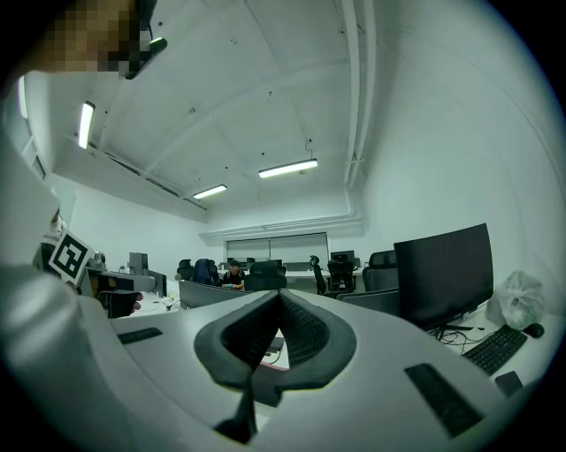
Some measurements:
Give the depth of the spot at x=172, y=260 relative to the camera.
A) 3.17m
B) 1.54m
Answer:
A) 3.17m
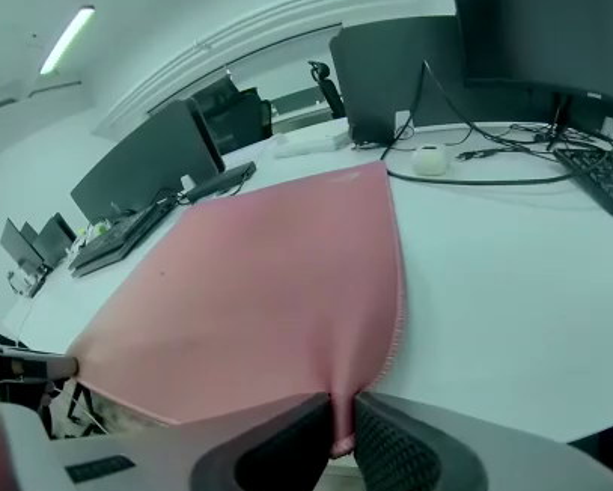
Give the depth of the spot at x=383, y=140 relative to the camera.
A) 0.21m
B) 0.44m
Answer:
B) 0.44m
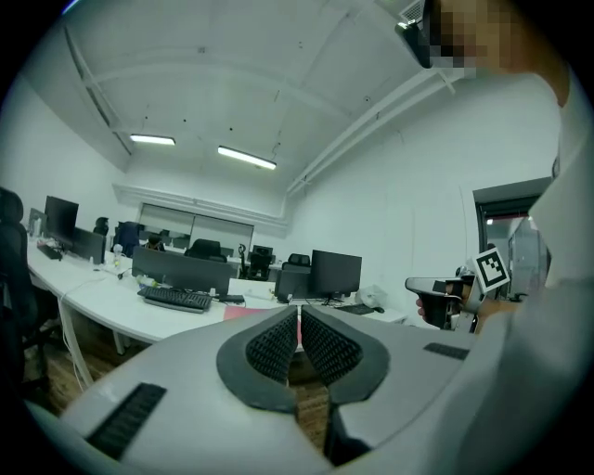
Give the depth of the spot at x=286, y=163 relative to the camera.
A) 1.95m
B) 5.33m
C) 8.81m
D) 3.23m
Answer:
D) 3.23m
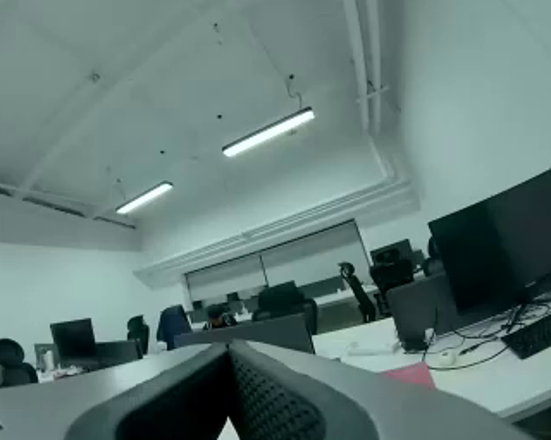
Give the depth of the spot at x=238, y=145 relative to the camera.
A) 8.94m
B) 5.17m
C) 2.99m
Answer:
C) 2.99m
